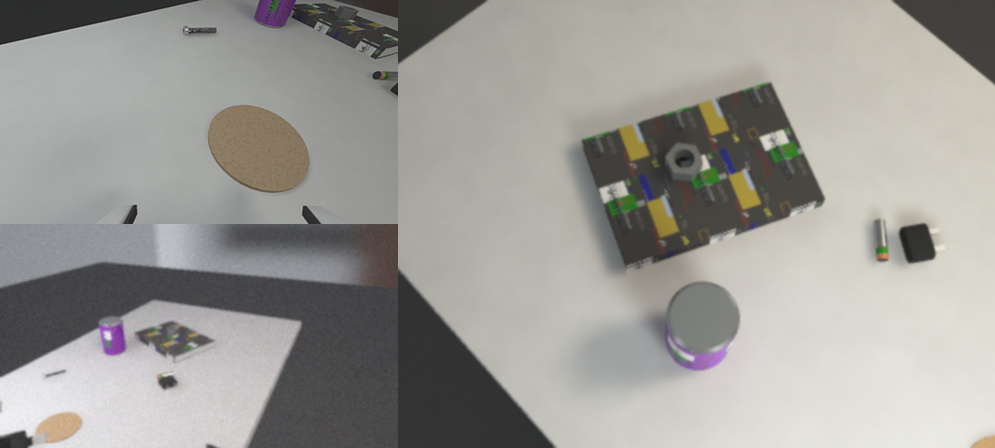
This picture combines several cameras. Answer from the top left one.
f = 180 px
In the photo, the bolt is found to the left of the gripper.
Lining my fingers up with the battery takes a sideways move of 280 millimetres right.
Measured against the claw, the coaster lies right.
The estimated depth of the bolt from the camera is 319 millimetres.
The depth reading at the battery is 284 millimetres.
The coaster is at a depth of 164 millimetres.
